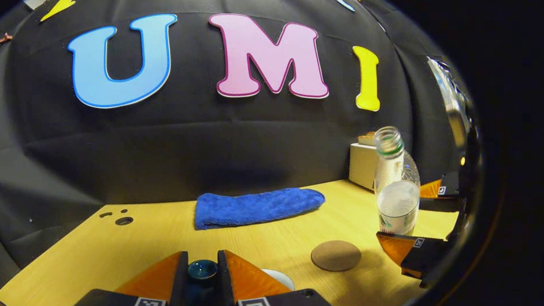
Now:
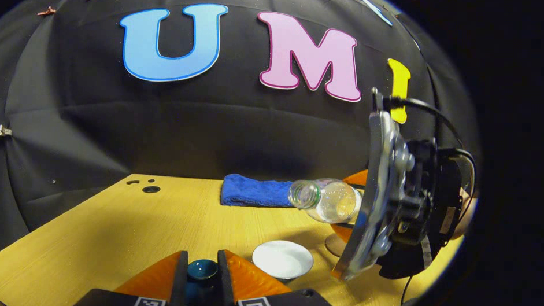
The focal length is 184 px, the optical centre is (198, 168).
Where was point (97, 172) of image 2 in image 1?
[70, 207]
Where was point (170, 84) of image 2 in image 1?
[125, 109]
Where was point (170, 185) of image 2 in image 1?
[143, 214]
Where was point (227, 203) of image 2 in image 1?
[202, 228]
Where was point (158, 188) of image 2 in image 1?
[131, 219]
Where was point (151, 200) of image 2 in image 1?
[126, 231]
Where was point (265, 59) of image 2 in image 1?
[221, 66]
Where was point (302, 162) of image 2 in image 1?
[276, 170]
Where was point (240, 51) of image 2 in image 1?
[193, 63]
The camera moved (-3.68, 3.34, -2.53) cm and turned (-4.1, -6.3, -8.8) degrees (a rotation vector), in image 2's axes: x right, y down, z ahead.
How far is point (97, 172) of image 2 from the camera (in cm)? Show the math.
Same point in image 1: (70, 207)
Lens distortion: too large to triangulate
Depth by eye ≈ 63.8 cm
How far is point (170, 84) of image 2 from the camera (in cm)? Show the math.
Same point in image 1: (125, 109)
Lens distortion: too large to triangulate
Depth by eye ≈ 47.2 cm
